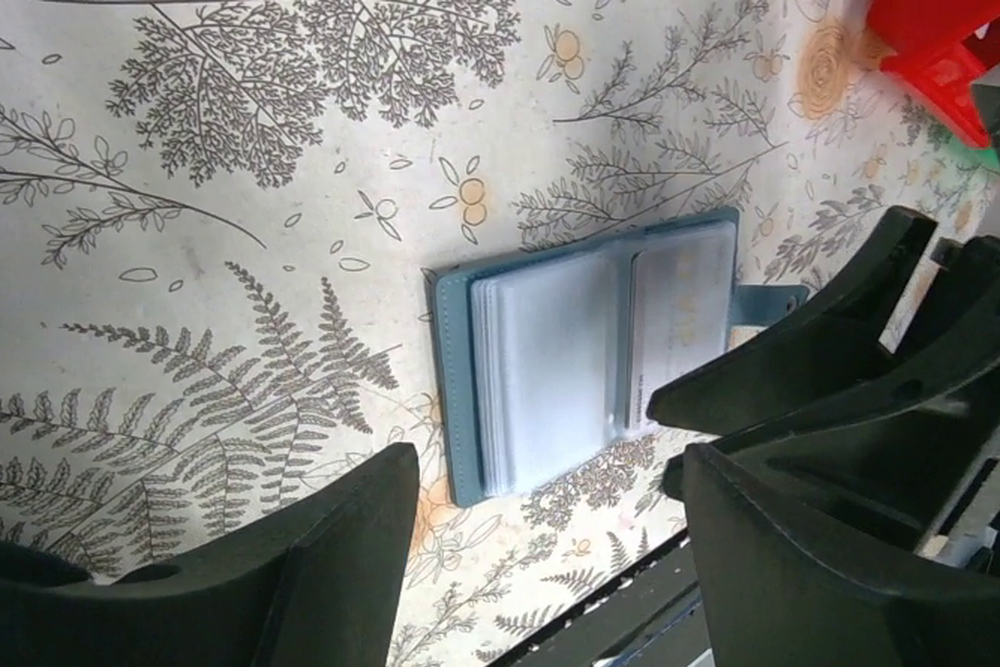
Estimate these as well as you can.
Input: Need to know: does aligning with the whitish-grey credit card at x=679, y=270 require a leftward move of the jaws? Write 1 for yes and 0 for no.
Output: 0
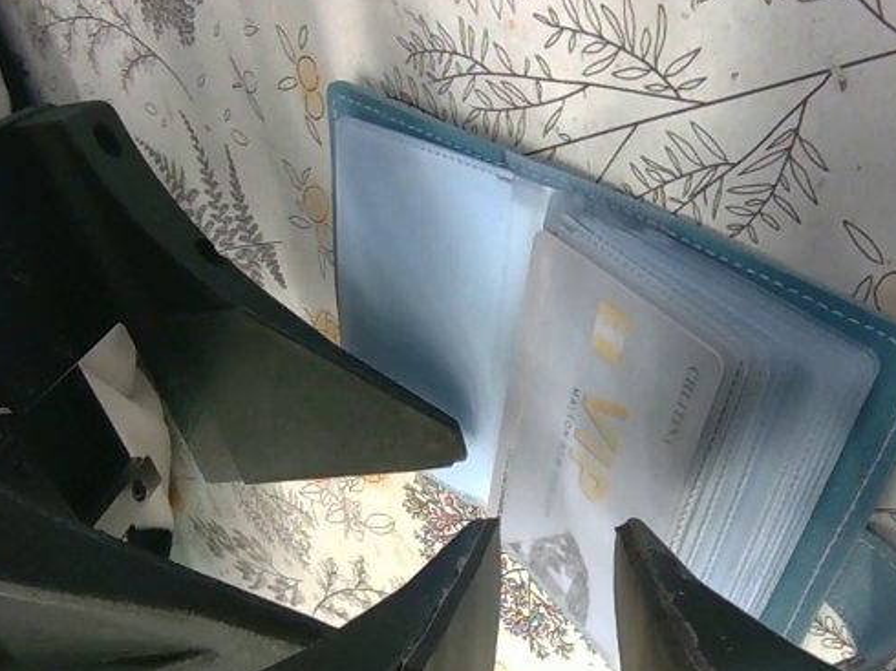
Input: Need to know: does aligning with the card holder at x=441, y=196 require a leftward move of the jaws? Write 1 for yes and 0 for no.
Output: 1
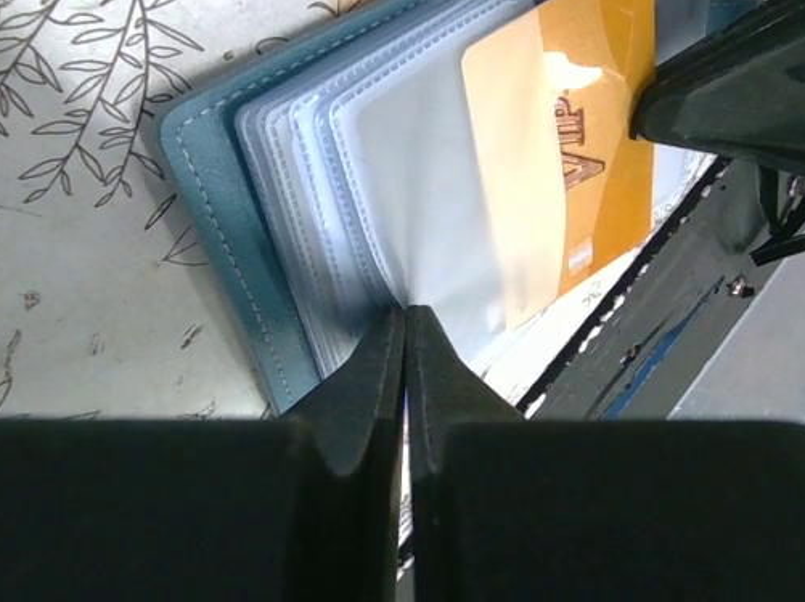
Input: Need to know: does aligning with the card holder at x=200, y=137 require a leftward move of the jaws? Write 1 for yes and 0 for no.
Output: 1
